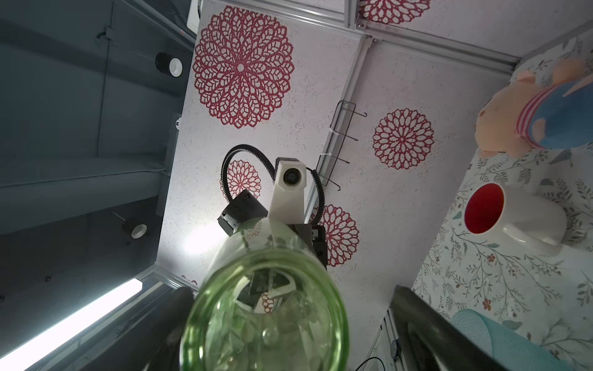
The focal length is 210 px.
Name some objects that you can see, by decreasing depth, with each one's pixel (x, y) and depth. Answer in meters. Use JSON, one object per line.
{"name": "black ceiling spotlight", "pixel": [168, 64], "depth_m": 1.838}
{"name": "metal hook rack", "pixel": [344, 110], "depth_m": 0.634}
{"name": "white mug", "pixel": [494, 212], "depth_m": 0.340}
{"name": "light blue cup", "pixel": [514, 352], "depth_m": 0.221}

